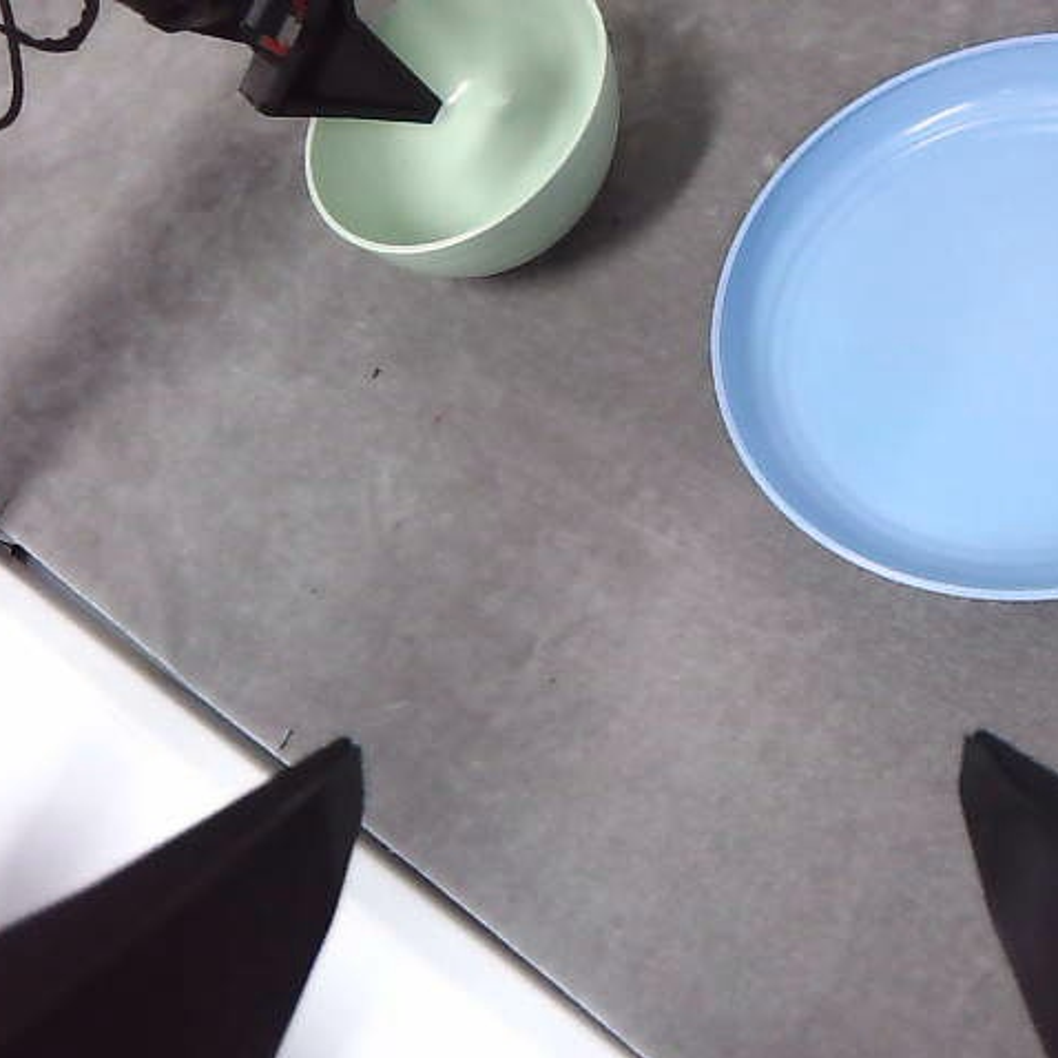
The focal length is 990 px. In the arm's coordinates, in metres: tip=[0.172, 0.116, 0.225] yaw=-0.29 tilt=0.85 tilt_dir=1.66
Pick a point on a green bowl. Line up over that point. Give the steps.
Green bowl: pixel (470, 193)
Where the gripper would land: (923, 883)
Offset right in the image ≈ -0.165 m
Offset up in the image ≈ 0.286 m
Image right, in the arm's axes = (cos(yaw), sin(yaw)) = (cos(-0.29), sin(-0.29)) = (0.958, -0.286)
Image up, in the arm's axes = (-sin(yaw), cos(yaw)) = (0.286, 0.958)
Move = offset right · image right + offset up · image up = -0.165 · (0.958, -0.286) + 0.286 · (0.286, 0.958) = (-0.076, 0.321) m
New position = tip + move = (0.172, 0.116) + (-0.076, 0.321) = (0.096, 0.437) m
Length of the move = √((-0.076)² + 0.321²) = 0.330 m
Already lined up (within 0.02 m)? 0.330 ≥ 0.02, so no
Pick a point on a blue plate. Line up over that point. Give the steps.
Blue plate: pixel (1034, 308)
Where the gripper would land: (923, 883)
Offset right in the image ≈ 0.055 m
Offset up in the image ≈ 0.183 m
Image right, in the arm's axes = (cos(yaw), sin(yaw)) = (cos(-0.29), sin(-0.29)) = (0.958, -0.286)
Image up, in the arm's axes = (-sin(yaw), cos(yaw)) = (0.286, 0.958)
Move = offset right · image right + offset up · image up = 0.055 · (0.958, -0.286) + 0.183 · (0.286, 0.958) = (0.105, 0.160) m
New position = tip + move = (0.172, 0.116) + (0.105, 0.160) = (0.277, 0.276) m
Length of the move = √(0.105² + 0.160²) = 0.191 m
Already lined up (within 0.02 m)? 0.191 ≥ 0.02, so no
